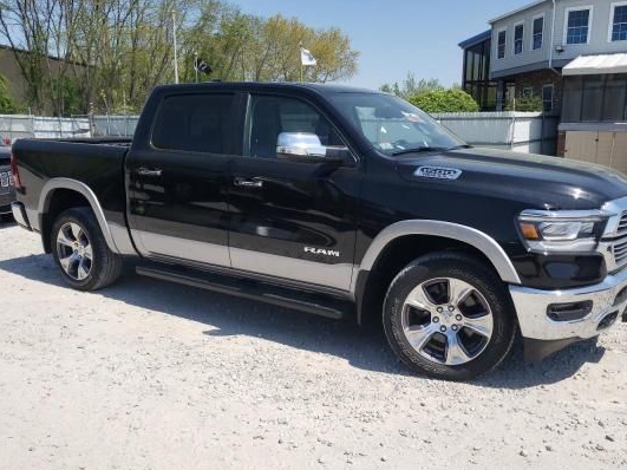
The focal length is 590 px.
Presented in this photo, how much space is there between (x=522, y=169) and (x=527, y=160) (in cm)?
40

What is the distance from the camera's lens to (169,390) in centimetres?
375

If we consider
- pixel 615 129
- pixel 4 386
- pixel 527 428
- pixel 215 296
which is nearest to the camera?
pixel 527 428

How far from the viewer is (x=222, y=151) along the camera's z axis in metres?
4.67

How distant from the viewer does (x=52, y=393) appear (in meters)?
3.73

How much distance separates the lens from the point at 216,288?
4715mm

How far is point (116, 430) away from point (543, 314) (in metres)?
2.50

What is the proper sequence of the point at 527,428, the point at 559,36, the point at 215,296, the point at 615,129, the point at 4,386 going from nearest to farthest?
the point at 527,428, the point at 4,386, the point at 215,296, the point at 615,129, the point at 559,36

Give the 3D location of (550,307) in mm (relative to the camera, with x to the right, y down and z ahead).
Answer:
(1379, 422, 3396)

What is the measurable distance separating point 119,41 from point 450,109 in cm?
2600

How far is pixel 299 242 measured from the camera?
4240 mm

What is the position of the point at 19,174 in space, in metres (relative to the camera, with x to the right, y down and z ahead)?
(-3.00, -0.62, 6.17)

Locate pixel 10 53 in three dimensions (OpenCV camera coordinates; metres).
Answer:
(-20.82, -12.45, 41.55)

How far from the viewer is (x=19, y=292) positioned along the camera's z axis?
5838 millimetres

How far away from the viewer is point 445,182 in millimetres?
3696

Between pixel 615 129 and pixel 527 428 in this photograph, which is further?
pixel 615 129

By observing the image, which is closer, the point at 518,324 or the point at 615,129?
the point at 518,324

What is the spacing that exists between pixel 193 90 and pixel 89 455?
3027 mm

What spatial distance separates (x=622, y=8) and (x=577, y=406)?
991 inches

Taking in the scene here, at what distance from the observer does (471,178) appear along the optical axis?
3653mm

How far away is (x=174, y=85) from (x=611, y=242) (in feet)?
11.8

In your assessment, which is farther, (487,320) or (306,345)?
(306,345)

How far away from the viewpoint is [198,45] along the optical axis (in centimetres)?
4441
